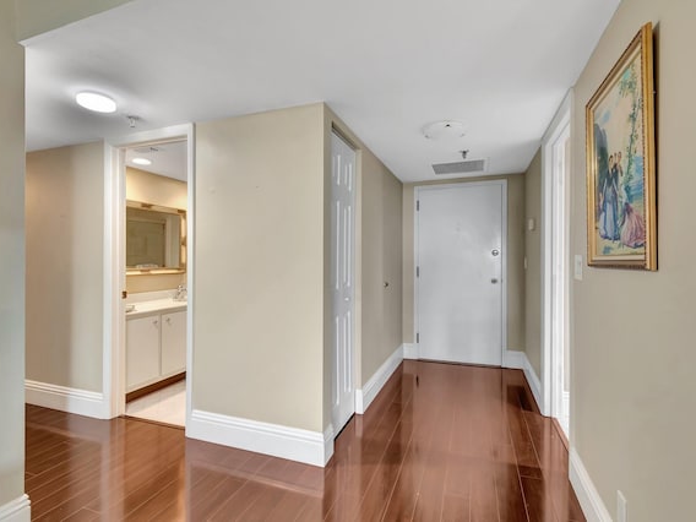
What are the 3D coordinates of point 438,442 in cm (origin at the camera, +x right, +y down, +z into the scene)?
(61, 124, 238)

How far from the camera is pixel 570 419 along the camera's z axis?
2038 mm

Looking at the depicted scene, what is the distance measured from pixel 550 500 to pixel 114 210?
3.46 m

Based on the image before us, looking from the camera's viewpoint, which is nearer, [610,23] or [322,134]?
[610,23]

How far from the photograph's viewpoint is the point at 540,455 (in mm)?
2236

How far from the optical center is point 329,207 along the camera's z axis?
221 centimetres

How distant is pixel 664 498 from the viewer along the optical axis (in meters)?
1.06

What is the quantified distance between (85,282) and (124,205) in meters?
0.70

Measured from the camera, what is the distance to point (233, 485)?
1.92 metres

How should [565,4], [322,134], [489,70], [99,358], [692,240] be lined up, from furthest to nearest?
[99,358]
[322,134]
[489,70]
[565,4]
[692,240]

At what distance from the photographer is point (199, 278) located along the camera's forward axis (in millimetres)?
2417

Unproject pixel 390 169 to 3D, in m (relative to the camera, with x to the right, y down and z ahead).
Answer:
(0.45, -0.96, 3.68)

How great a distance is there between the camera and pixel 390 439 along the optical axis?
243 centimetres

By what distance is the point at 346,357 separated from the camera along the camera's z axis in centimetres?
265

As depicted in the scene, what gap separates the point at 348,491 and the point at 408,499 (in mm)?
317

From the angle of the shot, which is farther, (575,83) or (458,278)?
(458,278)

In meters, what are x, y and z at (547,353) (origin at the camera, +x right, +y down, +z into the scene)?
(1.53, 0.71, 2.69)

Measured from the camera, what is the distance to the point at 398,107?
2.18 m

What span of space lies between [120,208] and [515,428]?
137 inches

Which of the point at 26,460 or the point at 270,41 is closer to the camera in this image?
the point at 270,41

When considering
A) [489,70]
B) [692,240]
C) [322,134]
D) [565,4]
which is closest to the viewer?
[692,240]

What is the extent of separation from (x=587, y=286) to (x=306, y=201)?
1.58 metres

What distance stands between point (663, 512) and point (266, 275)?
2.00 meters
